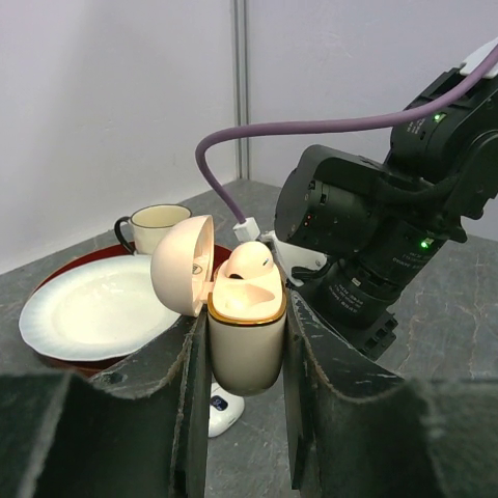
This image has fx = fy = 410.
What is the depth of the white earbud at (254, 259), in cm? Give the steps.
Real size ≈ 1.4 cm
Endpoints: (228, 259), (272, 259)
Size in the image = 272 − 228 = 44 px
Distance = focal length × real size ÷ size in the image = 410 × 1.4 ÷ 44 = 13.0 cm
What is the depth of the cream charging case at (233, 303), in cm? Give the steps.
Real size ≈ 5.0 cm
Endpoints: (178, 224), (279, 367)
Size in the image = √((279 − 178)² + (367 − 224)²) = 175 px
Distance = focal length × real size ÷ size in the image = 410 × 5.0 ÷ 175 = 11.7 cm
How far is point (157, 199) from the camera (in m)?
0.878
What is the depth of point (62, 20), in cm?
62.8
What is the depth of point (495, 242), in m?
0.704
